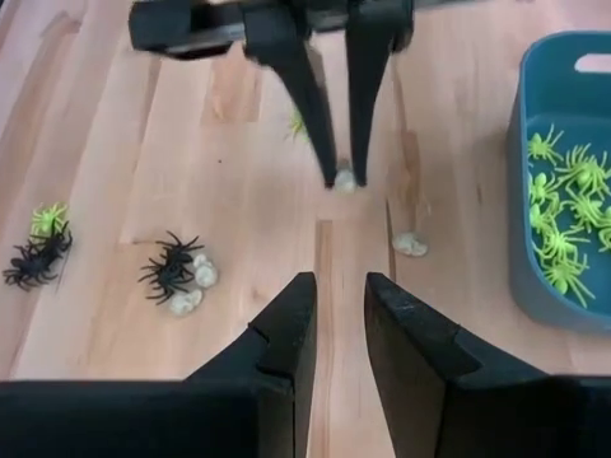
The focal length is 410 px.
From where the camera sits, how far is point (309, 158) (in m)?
0.277

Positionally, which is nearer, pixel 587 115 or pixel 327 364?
pixel 327 364

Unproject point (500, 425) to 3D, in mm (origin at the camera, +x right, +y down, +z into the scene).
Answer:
(22, 22, 47)

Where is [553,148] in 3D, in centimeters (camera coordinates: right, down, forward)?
(14.9, -4.9, 24.6)

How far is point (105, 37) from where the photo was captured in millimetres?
362

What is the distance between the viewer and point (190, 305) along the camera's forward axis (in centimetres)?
24.0

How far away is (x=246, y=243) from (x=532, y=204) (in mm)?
169

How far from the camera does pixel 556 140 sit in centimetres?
24.8

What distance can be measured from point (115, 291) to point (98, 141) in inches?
4.87

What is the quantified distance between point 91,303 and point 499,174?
0.863 feet

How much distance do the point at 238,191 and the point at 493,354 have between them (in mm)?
226

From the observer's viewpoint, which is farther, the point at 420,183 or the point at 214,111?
the point at 214,111

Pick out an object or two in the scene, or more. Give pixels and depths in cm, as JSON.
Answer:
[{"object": "pale trinket", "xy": [346, 181], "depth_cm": 23.3}]

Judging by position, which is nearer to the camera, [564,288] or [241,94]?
[564,288]

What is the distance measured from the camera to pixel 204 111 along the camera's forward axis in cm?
30.8

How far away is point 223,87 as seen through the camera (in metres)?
0.316

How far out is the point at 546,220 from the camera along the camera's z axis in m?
0.227

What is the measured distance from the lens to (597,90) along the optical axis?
0.773 ft
